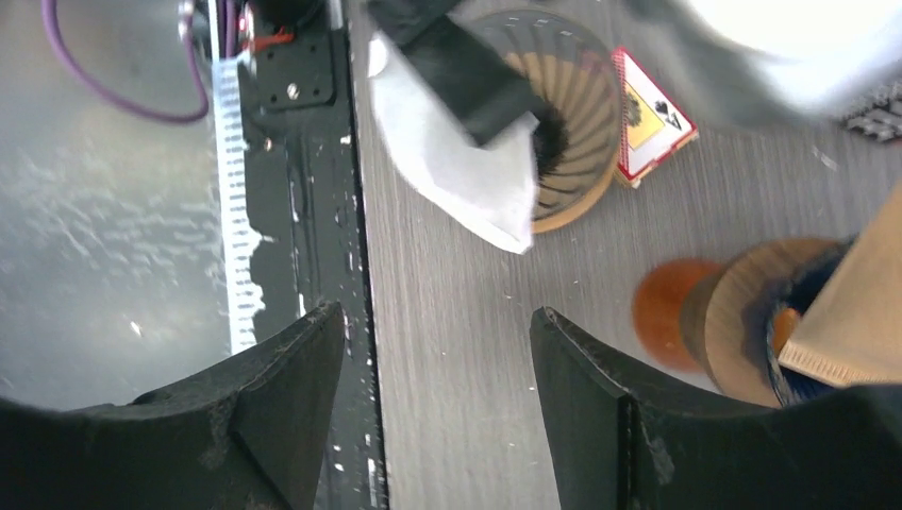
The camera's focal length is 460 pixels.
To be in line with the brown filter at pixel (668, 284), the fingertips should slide 17.4 centimetres right.
